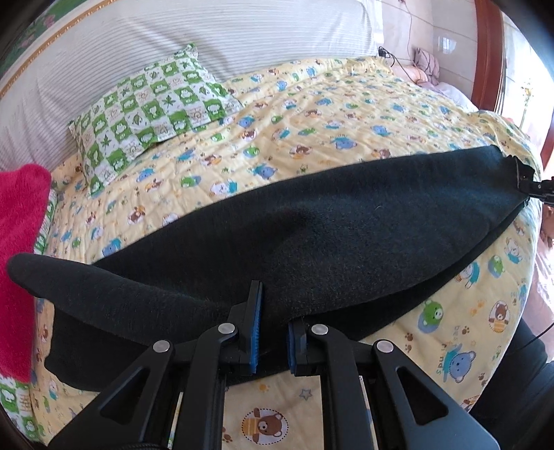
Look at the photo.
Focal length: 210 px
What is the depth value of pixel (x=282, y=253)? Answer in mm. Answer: 126 mm
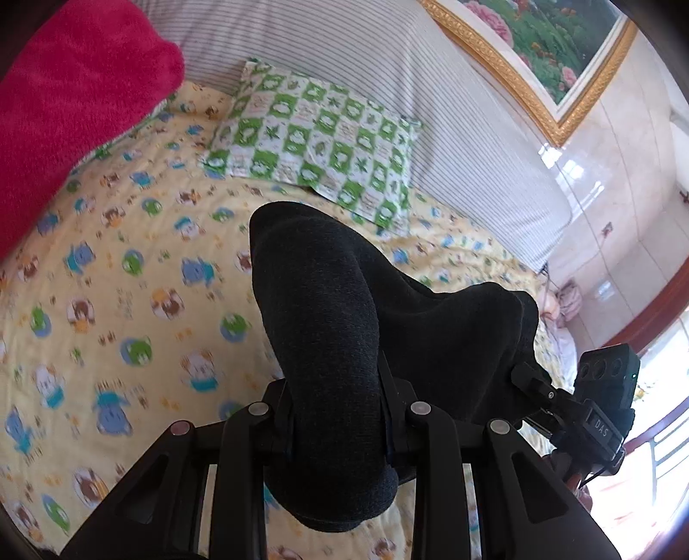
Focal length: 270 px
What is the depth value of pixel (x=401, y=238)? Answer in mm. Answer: 452 mm
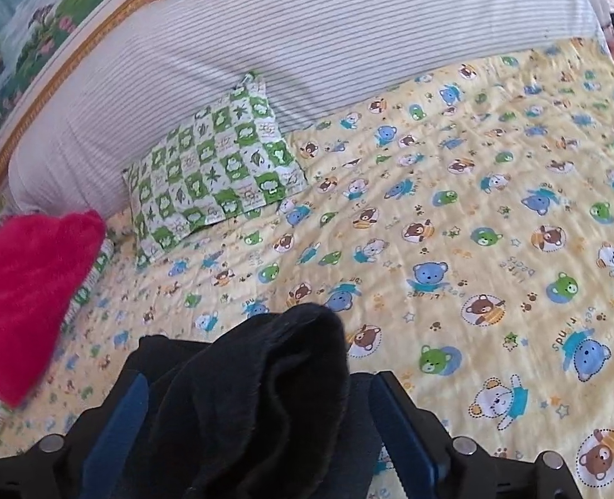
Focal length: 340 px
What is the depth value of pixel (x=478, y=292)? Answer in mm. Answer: 224 mm
